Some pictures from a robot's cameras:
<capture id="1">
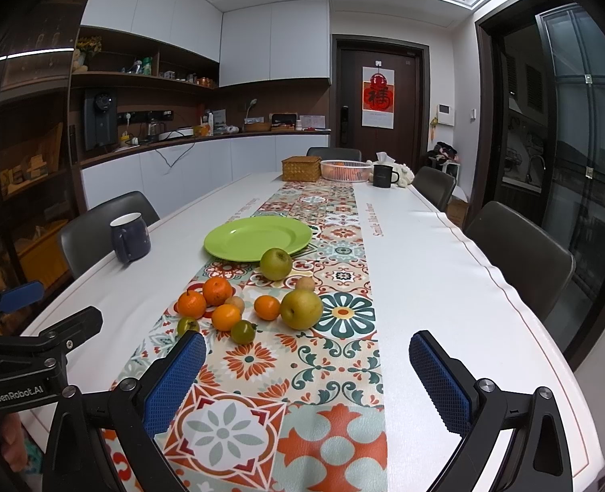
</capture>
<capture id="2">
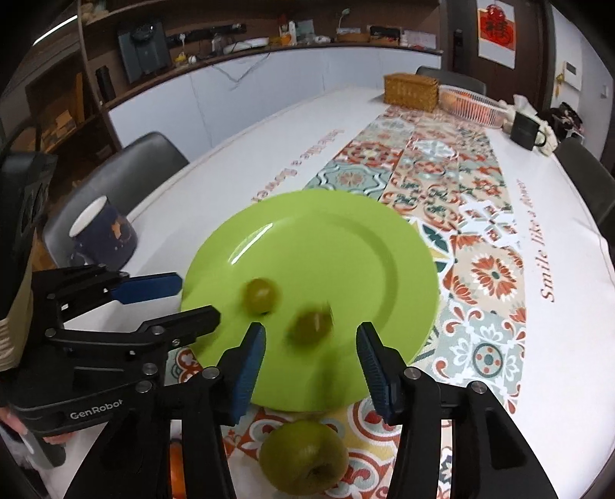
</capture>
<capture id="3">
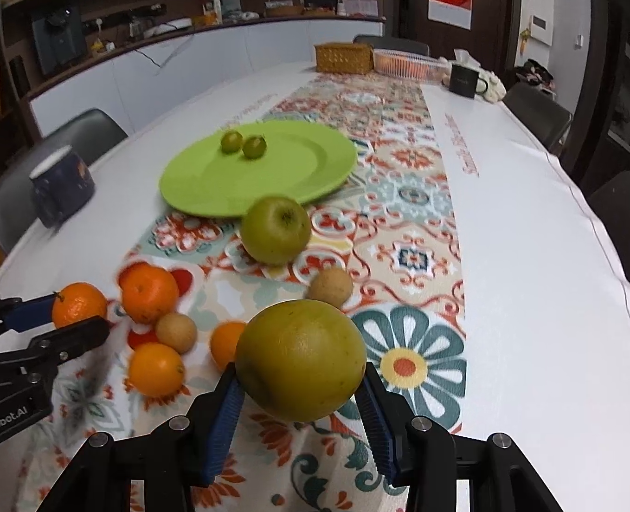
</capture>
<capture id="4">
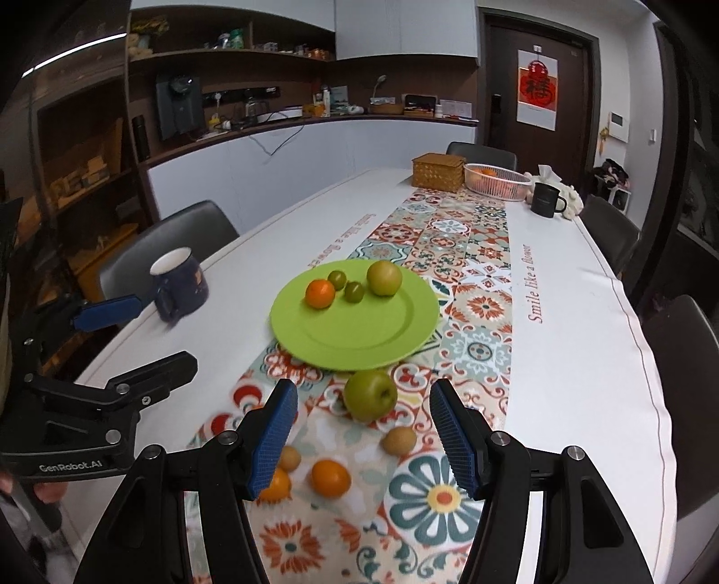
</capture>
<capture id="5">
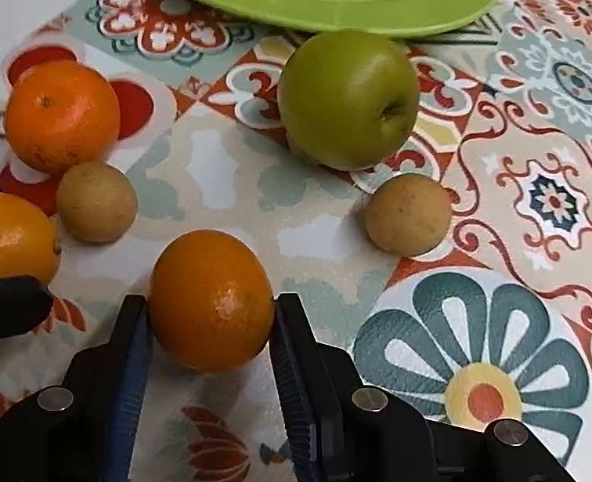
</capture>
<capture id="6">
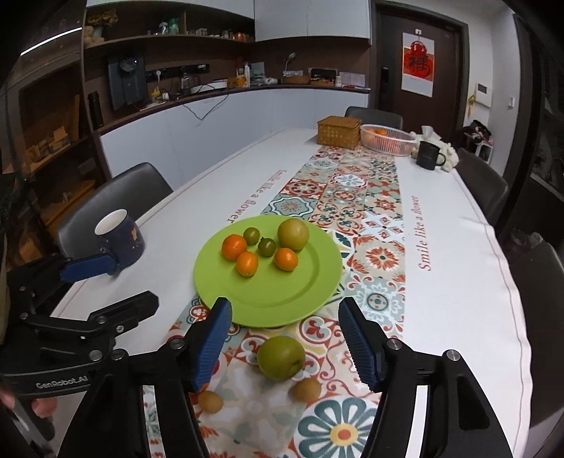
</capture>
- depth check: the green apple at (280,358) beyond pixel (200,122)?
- Nope
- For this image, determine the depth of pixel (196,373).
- 64 mm
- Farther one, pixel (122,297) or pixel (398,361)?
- Pixel (122,297)
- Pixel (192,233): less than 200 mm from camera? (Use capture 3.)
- Nope
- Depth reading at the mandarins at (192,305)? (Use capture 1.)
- 283 mm
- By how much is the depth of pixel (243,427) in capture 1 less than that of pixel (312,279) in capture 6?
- 130 mm
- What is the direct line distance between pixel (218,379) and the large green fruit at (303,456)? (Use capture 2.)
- 61 mm
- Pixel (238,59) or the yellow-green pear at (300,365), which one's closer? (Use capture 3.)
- The yellow-green pear at (300,365)
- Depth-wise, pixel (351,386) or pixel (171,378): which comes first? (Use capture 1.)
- Pixel (171,378)
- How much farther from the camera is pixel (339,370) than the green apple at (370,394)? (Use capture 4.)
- 50 mm
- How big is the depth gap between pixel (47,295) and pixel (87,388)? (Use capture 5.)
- 23 mm
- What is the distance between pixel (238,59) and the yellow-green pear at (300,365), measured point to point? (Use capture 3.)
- 1986 mm
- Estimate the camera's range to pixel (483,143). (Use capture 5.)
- 193 mm
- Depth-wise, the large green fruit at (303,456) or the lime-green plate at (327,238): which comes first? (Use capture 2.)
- The large green fruit
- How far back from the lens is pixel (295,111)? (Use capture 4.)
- 1170 mm
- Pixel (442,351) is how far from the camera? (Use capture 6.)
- 203 mm
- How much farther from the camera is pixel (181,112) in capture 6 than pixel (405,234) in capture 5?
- 781 mm
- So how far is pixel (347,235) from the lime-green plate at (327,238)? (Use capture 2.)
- 20 mm
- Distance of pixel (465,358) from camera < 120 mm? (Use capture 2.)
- Nope
